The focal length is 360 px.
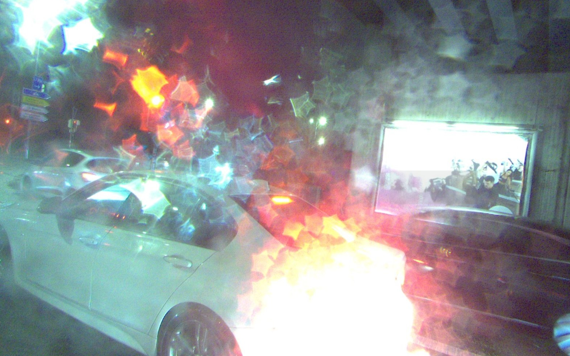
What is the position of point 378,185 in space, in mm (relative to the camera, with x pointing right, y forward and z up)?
(2814, 10886, -207)

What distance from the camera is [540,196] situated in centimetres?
917

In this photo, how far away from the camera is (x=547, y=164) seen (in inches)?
360

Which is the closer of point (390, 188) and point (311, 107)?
point (390, 188)

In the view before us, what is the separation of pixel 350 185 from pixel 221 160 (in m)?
60.9

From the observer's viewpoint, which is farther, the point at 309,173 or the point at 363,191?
the point at 309,173

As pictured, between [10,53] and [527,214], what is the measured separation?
28719 mm

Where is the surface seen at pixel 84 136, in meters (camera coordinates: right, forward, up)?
(-29.19, 51.25, 5.75)

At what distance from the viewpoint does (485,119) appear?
9.83 meters

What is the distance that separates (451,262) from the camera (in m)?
4.18

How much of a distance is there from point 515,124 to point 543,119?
88 cm

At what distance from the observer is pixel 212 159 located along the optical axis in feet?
229

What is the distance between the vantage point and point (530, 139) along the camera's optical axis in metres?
9.24

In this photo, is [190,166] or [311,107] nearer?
[311,107]

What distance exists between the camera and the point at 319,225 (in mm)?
3125

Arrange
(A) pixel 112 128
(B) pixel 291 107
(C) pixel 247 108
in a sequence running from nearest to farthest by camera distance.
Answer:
(C) pixel 247 108, (B) pixel 291 107, (A) pixel 112 128

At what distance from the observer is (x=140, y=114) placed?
5631 cm

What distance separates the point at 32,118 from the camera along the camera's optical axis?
23909 mm

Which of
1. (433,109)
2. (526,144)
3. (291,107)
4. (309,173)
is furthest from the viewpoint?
(291,107)

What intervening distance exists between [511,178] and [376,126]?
380 centimetres

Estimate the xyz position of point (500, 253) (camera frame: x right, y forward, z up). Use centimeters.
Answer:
(243, 413, -82)

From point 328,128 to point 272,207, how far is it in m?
34.1

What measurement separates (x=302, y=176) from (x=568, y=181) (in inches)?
370
